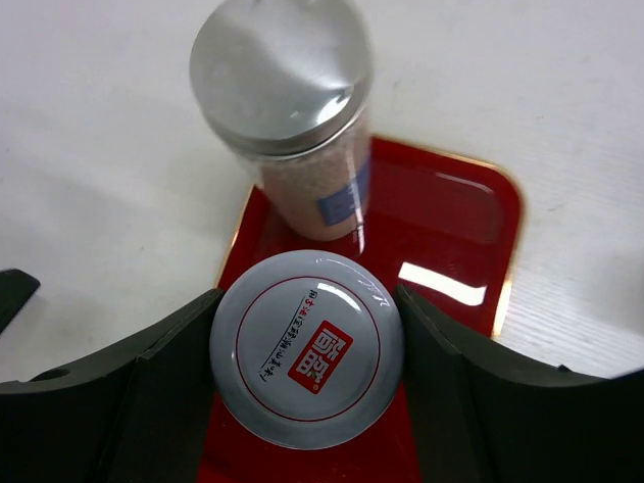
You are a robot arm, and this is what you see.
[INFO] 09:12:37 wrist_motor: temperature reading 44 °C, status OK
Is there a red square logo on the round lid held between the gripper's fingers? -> Yes
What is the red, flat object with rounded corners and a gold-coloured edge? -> A tray
Would you say the surface at (46, 108) or the red tray seen at (443, 211) is farther from the camera? Answer in JSON. -> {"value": "surface at (46, 108)"}
Which of these is closer to the viewer: the surface at (206, 270) or the silver-capped bottle seen at (281, 73)? Answer in JSON. -> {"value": "silver-capped bottle seen at (281, 73)"}
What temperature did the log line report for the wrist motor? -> 44 °C
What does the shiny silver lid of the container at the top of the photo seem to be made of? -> Metal
